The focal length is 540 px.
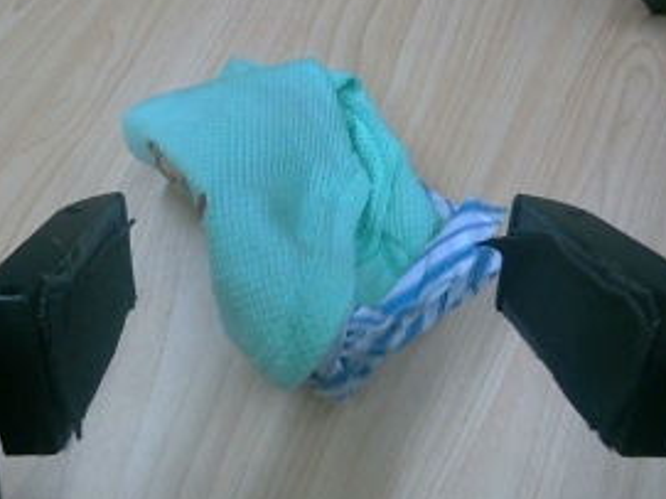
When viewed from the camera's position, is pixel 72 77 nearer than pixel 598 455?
No

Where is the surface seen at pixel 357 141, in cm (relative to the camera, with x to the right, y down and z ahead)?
(0.8, -3.9, 19.3)

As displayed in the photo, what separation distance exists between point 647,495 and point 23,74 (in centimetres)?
30.9

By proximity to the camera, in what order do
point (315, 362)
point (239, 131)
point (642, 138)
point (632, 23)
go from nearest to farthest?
point (315, 362) < point (239, 131) < point (642, 138) < point (632, 23)

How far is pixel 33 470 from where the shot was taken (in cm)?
18.2

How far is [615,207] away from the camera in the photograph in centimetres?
21.4

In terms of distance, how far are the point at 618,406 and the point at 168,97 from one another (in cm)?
16.4

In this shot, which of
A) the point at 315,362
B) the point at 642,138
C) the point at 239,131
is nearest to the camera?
the point at 315,362

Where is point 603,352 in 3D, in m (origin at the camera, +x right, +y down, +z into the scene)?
(0.039, 0.015, 0.082)

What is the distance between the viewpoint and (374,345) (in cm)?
15.5

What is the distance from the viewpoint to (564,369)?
0.09 meters

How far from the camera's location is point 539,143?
0.23 metres

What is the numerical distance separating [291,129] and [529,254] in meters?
0.10

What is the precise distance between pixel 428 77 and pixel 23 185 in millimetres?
188

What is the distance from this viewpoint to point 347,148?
190 mm

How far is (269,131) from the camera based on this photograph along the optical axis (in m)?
0.17

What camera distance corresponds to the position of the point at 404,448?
0.602 feet

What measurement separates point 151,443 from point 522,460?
12.6 cm

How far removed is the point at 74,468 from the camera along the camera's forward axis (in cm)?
18.3

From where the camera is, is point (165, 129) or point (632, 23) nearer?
point (165, 129)

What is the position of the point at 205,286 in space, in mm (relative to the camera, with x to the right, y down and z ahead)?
(-51, 14, 206)

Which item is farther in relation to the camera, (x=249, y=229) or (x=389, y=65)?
(x=389, y=65)

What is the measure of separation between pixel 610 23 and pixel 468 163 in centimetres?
9.7
